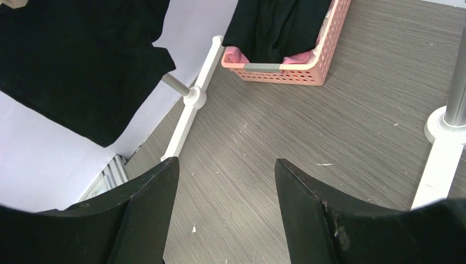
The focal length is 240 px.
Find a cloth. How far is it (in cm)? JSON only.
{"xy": [274, 27], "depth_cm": 45.8}
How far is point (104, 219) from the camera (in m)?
0.063
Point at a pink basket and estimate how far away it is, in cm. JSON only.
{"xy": [306, 74], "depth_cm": 43.0}
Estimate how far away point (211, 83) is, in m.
0.634
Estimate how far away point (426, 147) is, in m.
0.336
